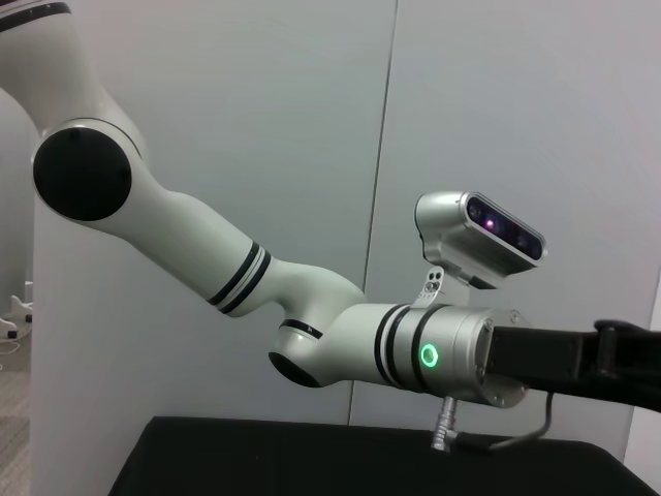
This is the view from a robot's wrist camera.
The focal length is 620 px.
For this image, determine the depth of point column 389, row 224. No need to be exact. Approximately 74cm.
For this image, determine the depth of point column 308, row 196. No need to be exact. Approximately 73cm.
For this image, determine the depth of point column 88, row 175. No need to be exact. Approximately 39cm.
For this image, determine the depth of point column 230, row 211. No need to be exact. Approximately 72cm.
